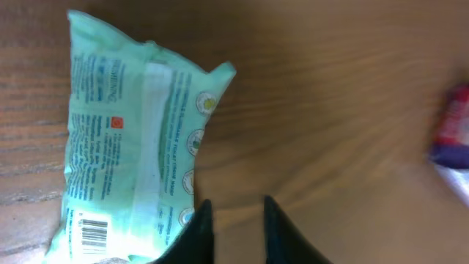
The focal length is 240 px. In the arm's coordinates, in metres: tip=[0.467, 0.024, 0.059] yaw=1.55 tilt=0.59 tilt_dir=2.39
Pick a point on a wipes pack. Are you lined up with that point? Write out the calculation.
Wipes pack: at (145, 96)
Spot straight below the gripper: (190, 183)
Gap right in the image ≈ -0.031 m
Gap up in the image ≈ 0.051 m
Image right, in the arm's axes = (cos(yaw), sin(yaw)) = (cos(1.55), sin(1.55)) = (0.021, 1.000)
Image up, in the arm's axes = (-sin(yaw), cos(yaw)) = (-1.000, 0.021)
Move = gap right × image right + gap up × image up = -0.031 × (0.021, 1.000) + 0.051 × (-1.000, 0.021) = (-0.052, -0.030) m
Target = tip + move = (0.467, 0.024) + (-0.052, -0.030) = (0.415, -0.006) m
Length of the move = √((-0.052)² + (-0.030)²) = 0.060 m
Lined up (within 0.02 m)? 0.060 ≥ 0.02, so no
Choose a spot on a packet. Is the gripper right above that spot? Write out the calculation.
Packet: at (450, 147)
Spot straight below the gripper: (190, 183)
Gap right in the image ≈ 0.300 m
Gap up in the image ≈ 0.017 m
Image right, in the arm's axes = (cos(yaw), sin(yaw)) = (cos(1.55), sin(1.55)) = (0.021, 1.000)
Image up, in the arm's axes = (-sin(yaw), cos(yaw)) = (-1.000, 0.021)
Move = gap right × image right + gap up × image up = 0.300 × (0.021, 1.000) + 0.017 × (-1.000, 0.021) = (-0.011, 0.300) m
Target = tip + move = (0.467, 0.024) + (-0.011, 0.300) = (0.456, 0.324) m
Length of the move = √((-0.011)² + 0.300²) = 0.300 m
Lined up (within 0.02 m)? 0.300 ≥ 0.02, so no
